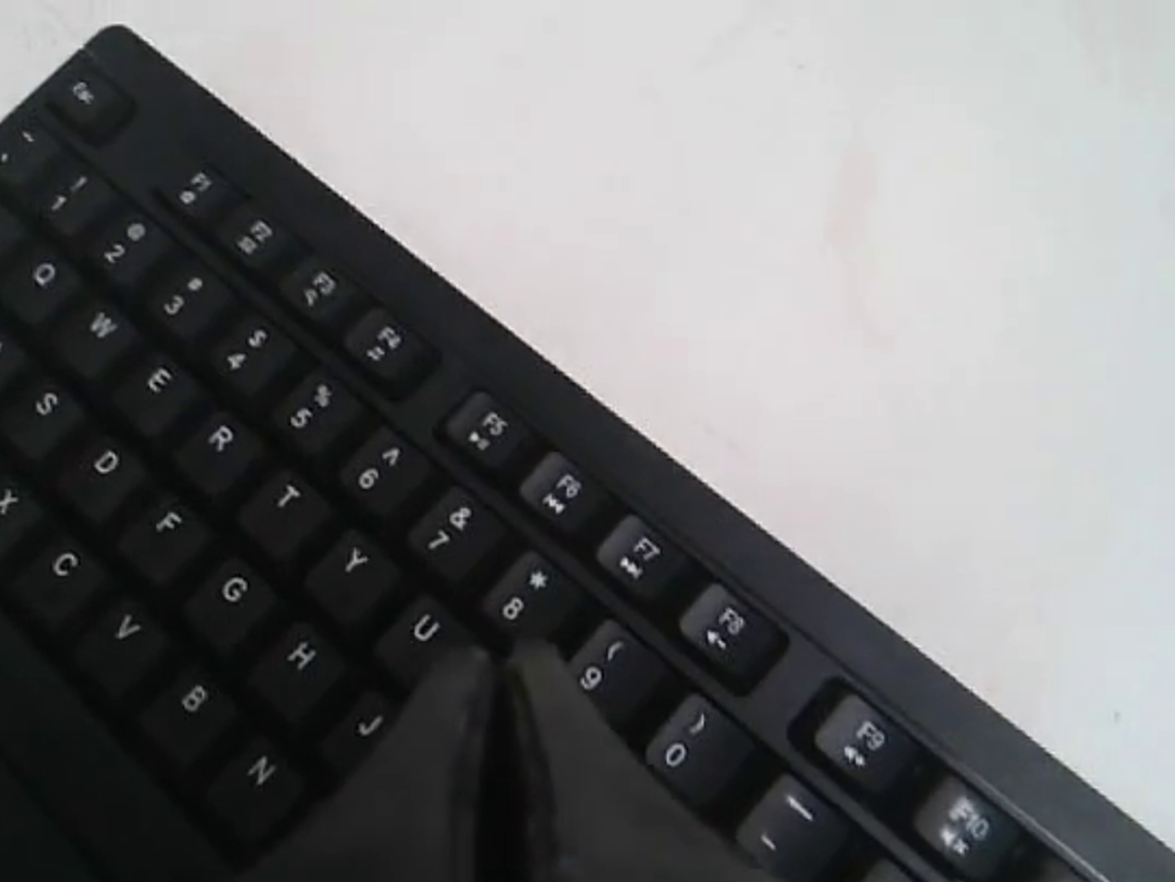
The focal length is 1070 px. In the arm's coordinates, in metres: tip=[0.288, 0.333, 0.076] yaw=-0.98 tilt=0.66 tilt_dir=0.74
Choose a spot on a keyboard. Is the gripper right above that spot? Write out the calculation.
Keyboard: pixel (163, 468)
Where the gripper would land: (523, 786)
Offset right in the image ≈ -0.072 m
Offset up in the image ≈ 0.060 m
Image right, in the arm's axes = (cos(yaw), sin(yaw)) = (cos(-0.98), sin(-0.98)) = (0.557, -0.830)
Image up, in the arm's axes = (-sin(yaw), cos(yaw)) = (0.830, 0.557)
Move = offset right * image right + offset up * image up = -0.072 * (0.557, -0.830) + 0.060 * (0.830, 0.557) = (0.010, 0.093) m
New position = tip + move = (0.288, 0.333) + (0.010, 0.093) = (0.298, 0.426) m
Distance to move = sqrt(0.010^2 + 0.093^2) = 0.094 m
Lined up (within 0.02 m)? 0.094 >= 0.02, so no
